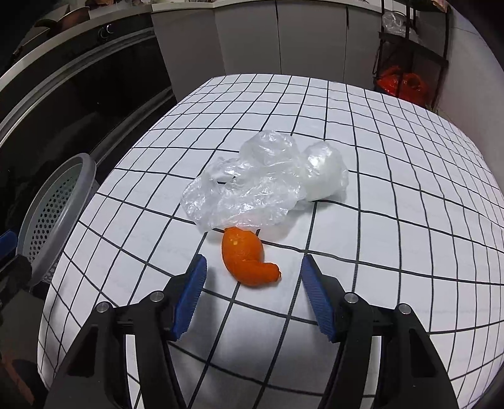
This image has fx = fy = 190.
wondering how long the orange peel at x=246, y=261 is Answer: 5 centimeters
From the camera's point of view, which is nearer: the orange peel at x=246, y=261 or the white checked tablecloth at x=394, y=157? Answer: the orange peel
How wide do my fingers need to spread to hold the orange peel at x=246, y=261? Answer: 3 centimeters
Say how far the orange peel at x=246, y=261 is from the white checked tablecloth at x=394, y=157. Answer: 21 centimeters
